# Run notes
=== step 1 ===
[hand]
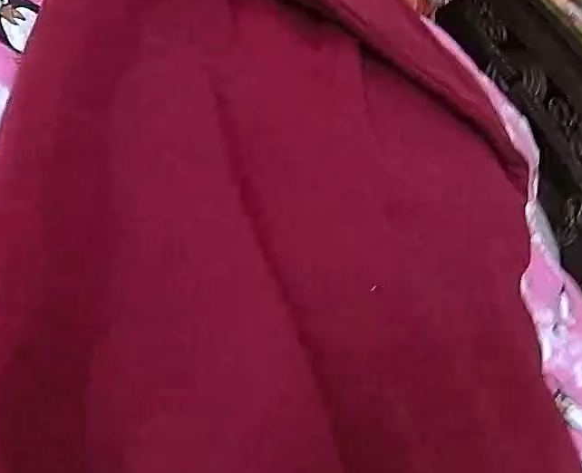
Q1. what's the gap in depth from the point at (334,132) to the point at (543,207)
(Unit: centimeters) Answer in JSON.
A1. {"result_cm": 88.4}

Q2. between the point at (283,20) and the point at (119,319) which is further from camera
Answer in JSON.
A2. {"result": "point at (283,20)"}

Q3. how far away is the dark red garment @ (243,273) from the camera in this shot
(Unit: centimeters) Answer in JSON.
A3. {"result_cm": 16.9}

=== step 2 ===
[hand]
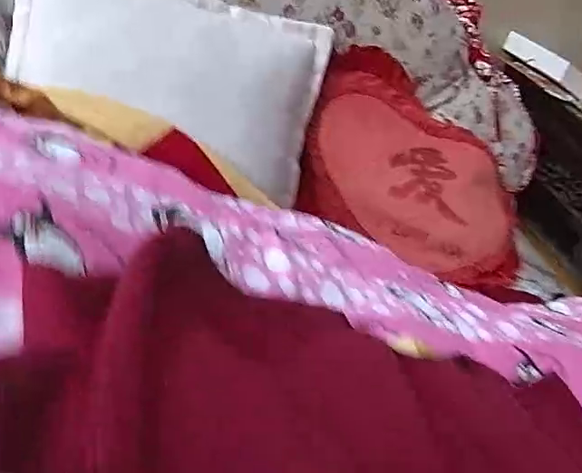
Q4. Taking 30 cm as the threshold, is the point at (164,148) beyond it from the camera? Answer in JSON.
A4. {"result": true}

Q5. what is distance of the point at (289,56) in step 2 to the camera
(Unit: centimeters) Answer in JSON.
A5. {"result_cm": 70.6}

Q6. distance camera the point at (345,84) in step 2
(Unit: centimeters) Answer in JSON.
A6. {"result_cm": 81.1}

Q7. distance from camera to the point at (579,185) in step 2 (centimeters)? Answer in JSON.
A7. {"result_cm": 113.6}

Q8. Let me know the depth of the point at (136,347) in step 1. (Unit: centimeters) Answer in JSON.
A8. {"result_cm": 13.4}

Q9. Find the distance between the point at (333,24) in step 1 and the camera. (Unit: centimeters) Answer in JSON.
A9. {"result_cm": 30.2}

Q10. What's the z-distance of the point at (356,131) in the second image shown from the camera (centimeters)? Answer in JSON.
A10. {"result_cm": 78.9}

